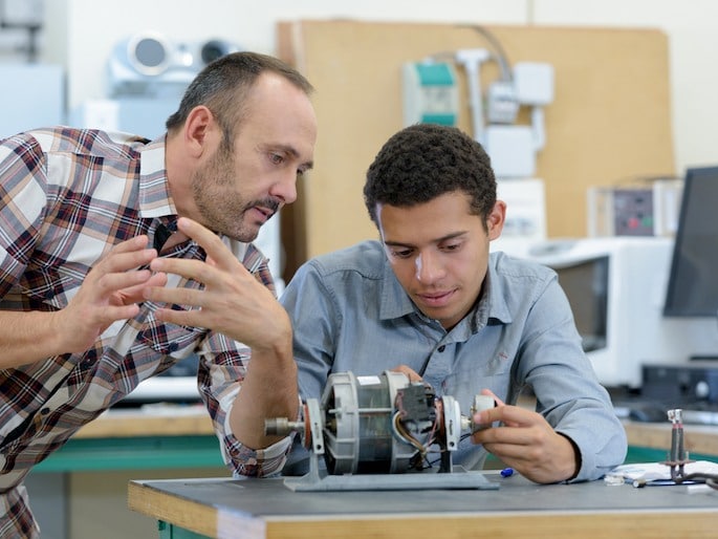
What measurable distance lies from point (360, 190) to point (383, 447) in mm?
2455

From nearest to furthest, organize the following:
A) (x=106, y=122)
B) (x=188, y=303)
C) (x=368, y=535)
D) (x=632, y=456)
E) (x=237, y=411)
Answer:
(x=368, y=535)
(x=188, y=303)
(x=237, y=411)
(x=632, y=456)
(x=106, y=122)

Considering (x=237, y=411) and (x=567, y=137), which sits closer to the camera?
(x=237, y=411)

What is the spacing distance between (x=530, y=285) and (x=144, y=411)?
5.32 feet

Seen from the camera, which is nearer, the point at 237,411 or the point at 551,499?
the point at 551,499

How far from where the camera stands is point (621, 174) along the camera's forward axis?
413 cm

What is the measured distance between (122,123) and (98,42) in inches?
14.7

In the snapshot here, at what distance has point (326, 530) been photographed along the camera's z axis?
1.15 m

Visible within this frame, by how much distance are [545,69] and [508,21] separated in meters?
0.39

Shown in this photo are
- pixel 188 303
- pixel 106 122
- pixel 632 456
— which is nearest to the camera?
pixel 188 303

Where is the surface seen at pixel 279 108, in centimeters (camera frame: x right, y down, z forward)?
(-13, -26, 184)

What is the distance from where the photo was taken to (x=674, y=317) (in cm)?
327

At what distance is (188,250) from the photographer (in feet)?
6.01

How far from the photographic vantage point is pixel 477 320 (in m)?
1.83

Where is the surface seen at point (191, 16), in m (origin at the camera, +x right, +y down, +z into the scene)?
(-0.57, -0.86, 3.92)

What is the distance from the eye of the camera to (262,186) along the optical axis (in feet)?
5.87

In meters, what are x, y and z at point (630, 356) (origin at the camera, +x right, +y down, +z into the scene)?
(0.77, 0.25, 3.28)

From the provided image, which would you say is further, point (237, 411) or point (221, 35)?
point (221, 35)

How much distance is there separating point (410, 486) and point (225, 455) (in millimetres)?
452

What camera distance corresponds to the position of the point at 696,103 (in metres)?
4.13

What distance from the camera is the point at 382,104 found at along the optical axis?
12.8 feet

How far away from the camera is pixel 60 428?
1.84 meters

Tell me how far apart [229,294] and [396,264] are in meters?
0.38
